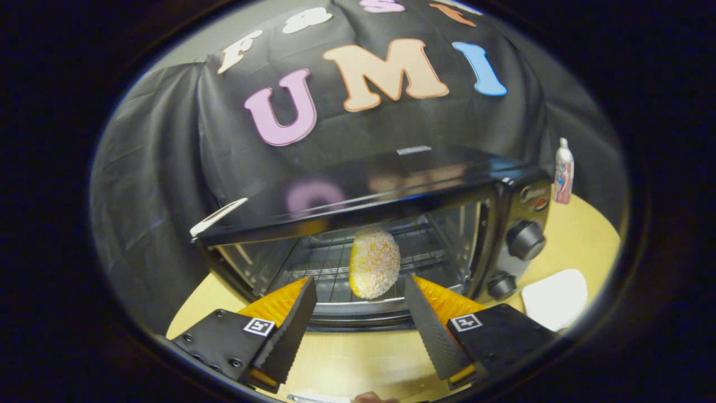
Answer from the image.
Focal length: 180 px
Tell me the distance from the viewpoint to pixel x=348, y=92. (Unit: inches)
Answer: Approximately 18.4 inches.
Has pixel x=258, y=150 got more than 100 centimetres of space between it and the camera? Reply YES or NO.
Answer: NO
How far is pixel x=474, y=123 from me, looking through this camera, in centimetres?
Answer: I'd say 47.3 centimetres.
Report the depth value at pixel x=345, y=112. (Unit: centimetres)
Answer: Roughly 50.6 centimetres.
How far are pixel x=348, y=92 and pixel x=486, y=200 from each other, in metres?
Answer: Estimated: 0.565 metres.
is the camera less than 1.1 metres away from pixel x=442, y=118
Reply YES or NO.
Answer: YES
